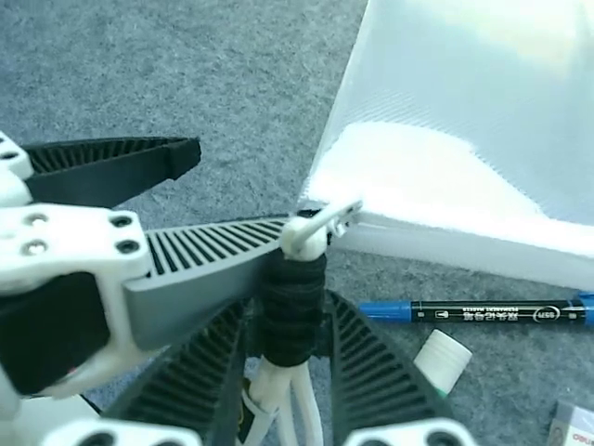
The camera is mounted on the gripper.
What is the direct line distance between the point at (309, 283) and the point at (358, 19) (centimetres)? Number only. 21.5
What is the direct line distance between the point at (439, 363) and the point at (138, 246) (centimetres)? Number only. 14.2
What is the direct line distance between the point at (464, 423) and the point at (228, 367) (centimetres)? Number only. 14.5
